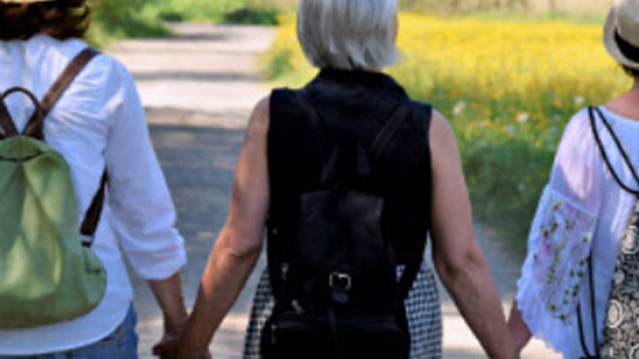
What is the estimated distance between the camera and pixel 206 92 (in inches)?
1847

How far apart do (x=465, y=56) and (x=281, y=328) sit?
35.1 meters

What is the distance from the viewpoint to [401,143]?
651 cm

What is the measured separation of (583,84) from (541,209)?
91.4 ft

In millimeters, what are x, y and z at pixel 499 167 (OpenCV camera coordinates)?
(1393, -89, 25116)

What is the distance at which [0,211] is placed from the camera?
6.13 meters

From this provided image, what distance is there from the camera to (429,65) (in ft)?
131

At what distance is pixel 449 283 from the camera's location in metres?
6.96

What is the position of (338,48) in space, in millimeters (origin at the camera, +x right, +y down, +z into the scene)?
(38, -267, 6613)

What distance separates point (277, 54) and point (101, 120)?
5075cm

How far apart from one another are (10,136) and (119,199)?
1.63ft

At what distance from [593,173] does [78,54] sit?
111cm

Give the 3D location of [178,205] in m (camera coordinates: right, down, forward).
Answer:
(-1.05, 0.19, 24.12)

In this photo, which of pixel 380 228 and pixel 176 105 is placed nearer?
pixel 380 228

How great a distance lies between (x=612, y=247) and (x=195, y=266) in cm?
1295

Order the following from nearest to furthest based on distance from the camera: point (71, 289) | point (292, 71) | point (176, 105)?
point (71, 289) < point (176, 105) < point (292, 71)

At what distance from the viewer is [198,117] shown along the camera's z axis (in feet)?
126

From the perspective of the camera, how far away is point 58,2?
21.4 feet

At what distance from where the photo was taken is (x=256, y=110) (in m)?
6.53

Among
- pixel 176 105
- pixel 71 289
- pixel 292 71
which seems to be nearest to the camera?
pixel 71 289

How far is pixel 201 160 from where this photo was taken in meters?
29.5

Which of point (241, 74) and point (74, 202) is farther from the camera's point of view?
point (241, 74)

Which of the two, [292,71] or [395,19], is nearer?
[395,19]
